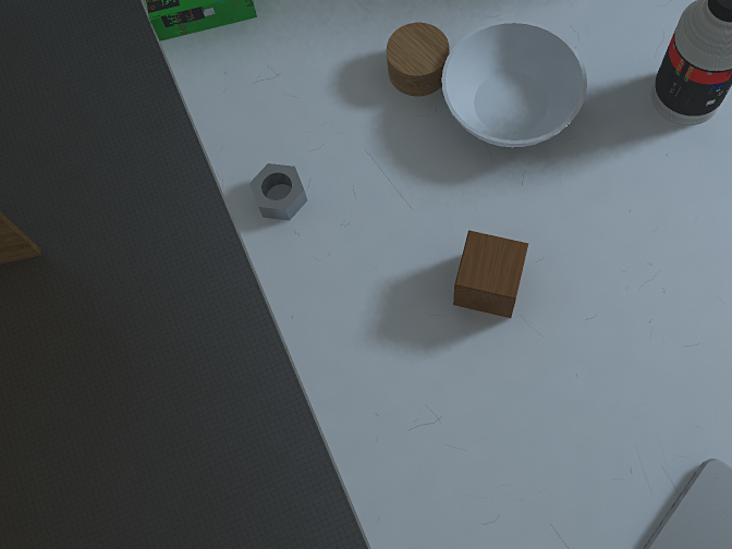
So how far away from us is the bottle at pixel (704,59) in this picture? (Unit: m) approx. 0.637 m
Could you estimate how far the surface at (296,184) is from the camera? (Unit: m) approx. 0.703 m
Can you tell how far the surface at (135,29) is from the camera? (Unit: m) approx. 1.915 m
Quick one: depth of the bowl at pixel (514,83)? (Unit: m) approx. 0.740 m
